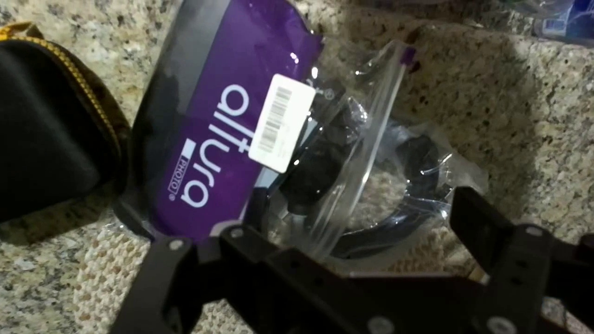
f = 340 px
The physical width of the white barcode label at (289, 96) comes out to 2.5 centimetres.
